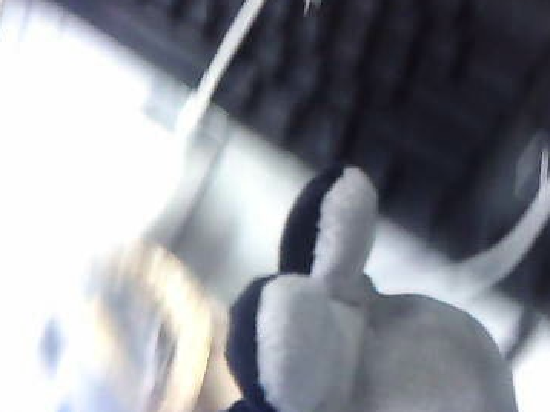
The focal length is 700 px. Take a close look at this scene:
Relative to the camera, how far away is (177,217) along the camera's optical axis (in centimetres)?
33.4

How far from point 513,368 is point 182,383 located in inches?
5.26

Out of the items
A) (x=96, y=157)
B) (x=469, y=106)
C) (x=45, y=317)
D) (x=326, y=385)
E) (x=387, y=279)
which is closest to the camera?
(x=326, y=385)

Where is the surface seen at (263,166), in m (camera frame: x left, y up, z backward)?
(0.005, 0.018, -0.324)

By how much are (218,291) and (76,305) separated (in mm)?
97

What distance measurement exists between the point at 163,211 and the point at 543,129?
0.175 metres

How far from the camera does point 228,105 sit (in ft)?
0.982

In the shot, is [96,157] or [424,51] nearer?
[424,51]

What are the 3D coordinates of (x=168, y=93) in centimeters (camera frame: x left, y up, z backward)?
(5.2, 5.5, -34.1)

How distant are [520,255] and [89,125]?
0.215 meters

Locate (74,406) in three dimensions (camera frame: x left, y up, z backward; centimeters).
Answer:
(6.5, -6.5, -23.5)

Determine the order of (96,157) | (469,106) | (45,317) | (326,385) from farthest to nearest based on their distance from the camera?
(96,157) → (469,106) → (45,317) → (326,385)

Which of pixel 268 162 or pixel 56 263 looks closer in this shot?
pixel 56 263

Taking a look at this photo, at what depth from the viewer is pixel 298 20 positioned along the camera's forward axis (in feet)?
0.949

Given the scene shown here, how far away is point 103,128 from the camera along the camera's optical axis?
350 mm

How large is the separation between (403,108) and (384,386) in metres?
0.177

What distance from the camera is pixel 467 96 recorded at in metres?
0.265

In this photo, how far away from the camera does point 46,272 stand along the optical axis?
24.2 centimetres

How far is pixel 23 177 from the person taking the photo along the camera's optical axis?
361 mm

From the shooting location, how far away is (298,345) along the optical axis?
0.340 ft

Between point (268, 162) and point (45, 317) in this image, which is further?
point (268, 162)

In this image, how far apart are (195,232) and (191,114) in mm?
58

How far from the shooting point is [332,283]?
0.115m
